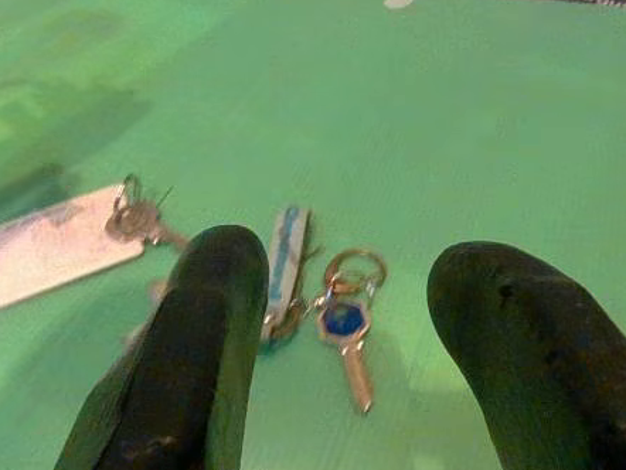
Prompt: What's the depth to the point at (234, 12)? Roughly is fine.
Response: 0.38 meters

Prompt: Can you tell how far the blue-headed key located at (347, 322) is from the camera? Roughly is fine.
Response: 0.20 meters

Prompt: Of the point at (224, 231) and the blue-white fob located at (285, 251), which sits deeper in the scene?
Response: The blue-white fob located at (285, 251)

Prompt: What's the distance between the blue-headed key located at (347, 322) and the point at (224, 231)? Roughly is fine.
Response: 0.12 meters

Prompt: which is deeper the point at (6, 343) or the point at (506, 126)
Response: The point at (506, 126)

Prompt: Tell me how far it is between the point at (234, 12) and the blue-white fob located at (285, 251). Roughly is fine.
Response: 0.23 meters

